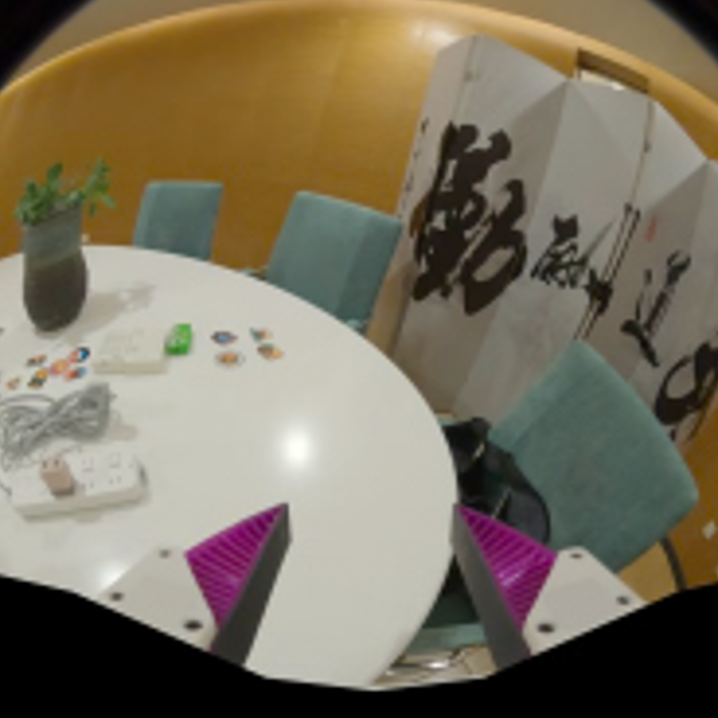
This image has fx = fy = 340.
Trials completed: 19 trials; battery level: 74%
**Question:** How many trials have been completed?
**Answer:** 19 trials.

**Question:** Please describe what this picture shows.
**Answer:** The picture shows a gripper in front of a rounded table holding a vase of greenery, a power strip, a bundled cable and several small items, with upholstered chairs and a folding screen bearing calligraphy behind it.

**Question:** How much farther off is the spot at pixel (306,224) than the spot at pixel (286,392)? (in meters) Answer in a sentence.
**Answer:** It's 0.660 m farther away.

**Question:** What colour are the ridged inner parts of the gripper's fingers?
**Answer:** The ridged parts of the gripper's fingers are magenta-purple.

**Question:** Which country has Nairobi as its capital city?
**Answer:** Nairobi is the capital city of Kenya.

